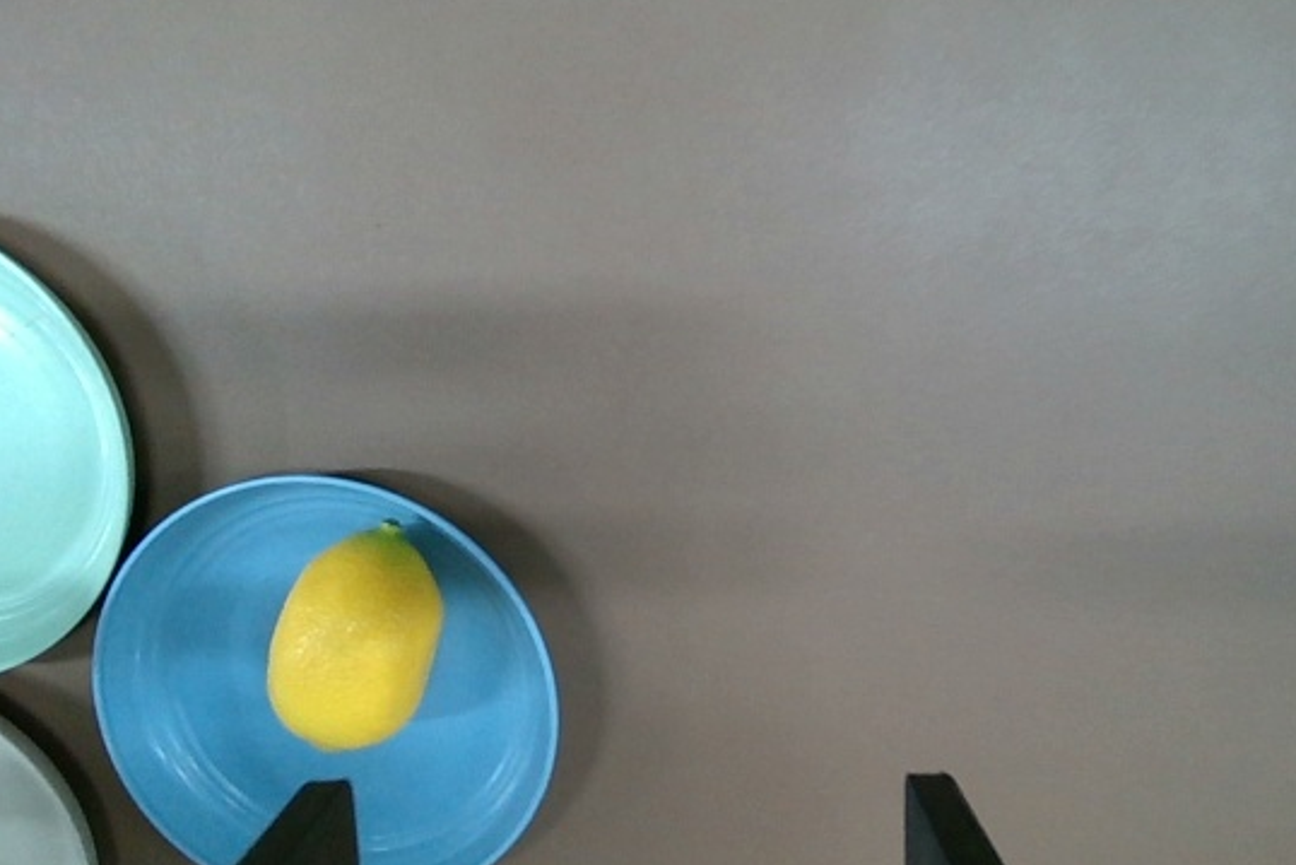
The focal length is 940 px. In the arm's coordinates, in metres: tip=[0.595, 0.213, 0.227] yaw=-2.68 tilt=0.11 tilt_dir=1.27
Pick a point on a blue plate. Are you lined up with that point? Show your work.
Blue plate: at (478, 748)
Going straight down, the gripper lands at: (702, 488)
Gap right in the picture ~ -0.098 m
Gap up in the picture ~ -0.113 m
Picture right, in the arm's axes = (cos(yaw), sin(yaw)) = (cos(-2.68), sin(-2.68)) = (-0.895, -0.445)
Picture up, in the arm's axes = (-sin(yaw), cos(yaw)) = (0.445, -0.895)
Move = gap right * picture right + gap up * picture up = -0.098 * (-0.895, -0.445) + (-0.113) * (0.445, -0.895) = (0.037, 0.145) m
Target = tip + move = (0.595, 0.213) + (0.037, 0.145) = (0.632, 0.358) m
Length of the move = sqrt(0.037**2 + 0.145**2) = 0.150 m
Lined up (within 0.02 m)? 0.150 >= 0.02, so no
